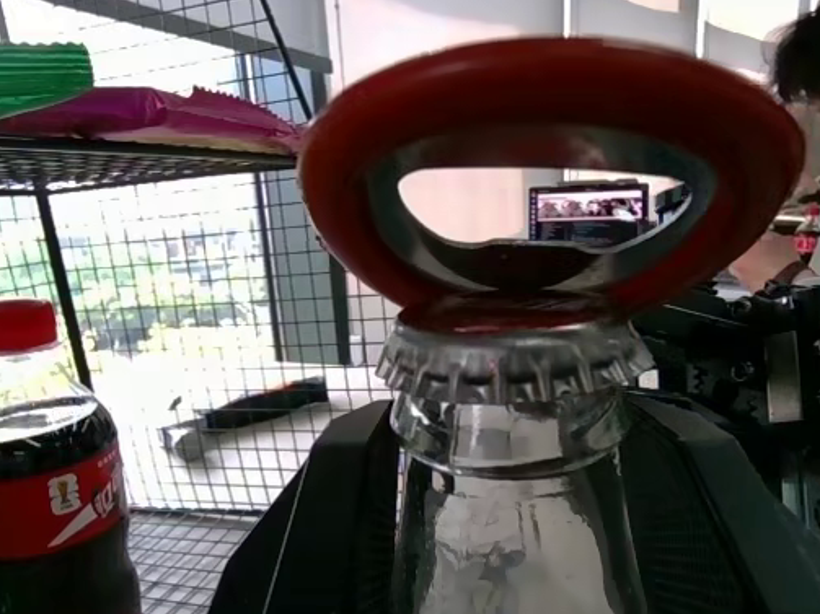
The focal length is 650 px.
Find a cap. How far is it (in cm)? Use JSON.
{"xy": [7, 323], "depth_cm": 23.2}
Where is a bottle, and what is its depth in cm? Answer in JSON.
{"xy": [28, 460], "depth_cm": 23.5}
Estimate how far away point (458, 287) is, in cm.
7.7
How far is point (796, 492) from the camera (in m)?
0.142
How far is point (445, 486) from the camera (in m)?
0.081
